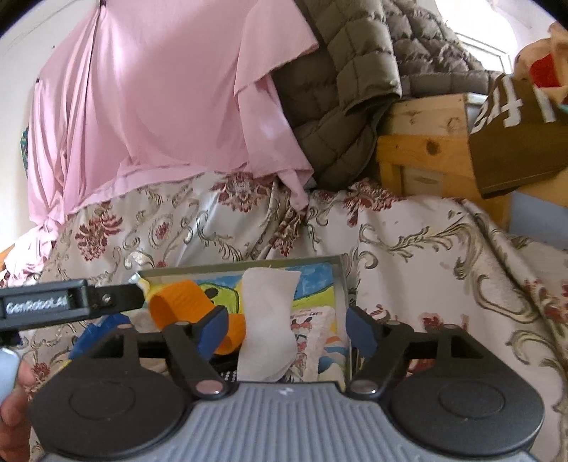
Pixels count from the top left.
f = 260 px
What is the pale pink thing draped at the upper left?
A pink cloth.
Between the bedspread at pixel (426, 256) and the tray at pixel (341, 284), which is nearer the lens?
The bedspread.
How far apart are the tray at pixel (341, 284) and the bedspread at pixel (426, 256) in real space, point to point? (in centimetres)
11.6 cm.
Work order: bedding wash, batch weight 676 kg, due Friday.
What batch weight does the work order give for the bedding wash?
The work order gives a batch weight of 676 kg.
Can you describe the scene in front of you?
I'm looking at what seems to be a bed with a cream floral cover, with a pink cloth and a dark quilted cover draped at the back. A shallow box or tray holding orange, white and other items sits on the floral fabric. My dark gripper fingers are in the foreground, and part of a hand shows at the left edge beside a black cylinder marked GoPro.
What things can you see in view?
I can see a floral cover, a pink cloth, a dark quilted cover, a wooden frame, a tray of mixed items, a brown item at the right and a black GoPro-marked cylinder.
